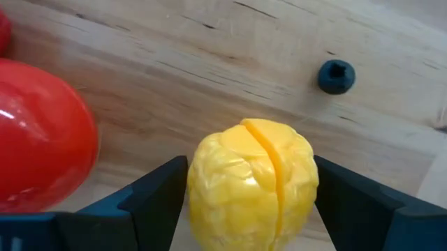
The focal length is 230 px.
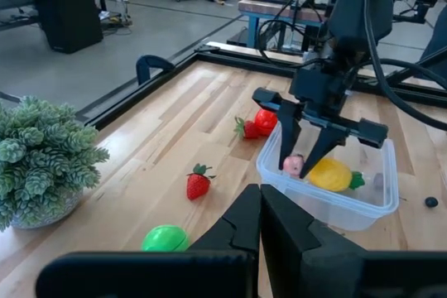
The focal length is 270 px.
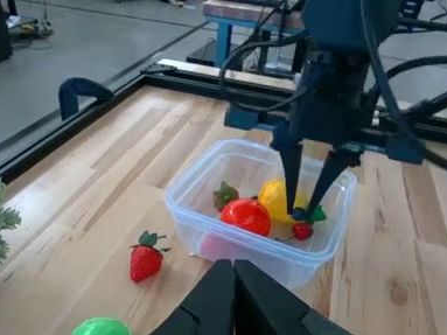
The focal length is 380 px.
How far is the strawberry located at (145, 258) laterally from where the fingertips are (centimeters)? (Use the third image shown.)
About 7 cm left, I think.
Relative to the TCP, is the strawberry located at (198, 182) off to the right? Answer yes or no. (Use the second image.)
no
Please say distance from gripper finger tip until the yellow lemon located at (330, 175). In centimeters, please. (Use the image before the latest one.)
Around 27 cm, I'd say.
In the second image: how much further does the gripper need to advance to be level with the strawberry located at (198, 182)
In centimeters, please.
Around 23 cm forward.
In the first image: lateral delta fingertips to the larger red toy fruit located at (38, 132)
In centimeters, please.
Should be 6 cm left.
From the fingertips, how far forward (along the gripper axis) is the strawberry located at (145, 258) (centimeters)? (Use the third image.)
I'd say 23 cm.
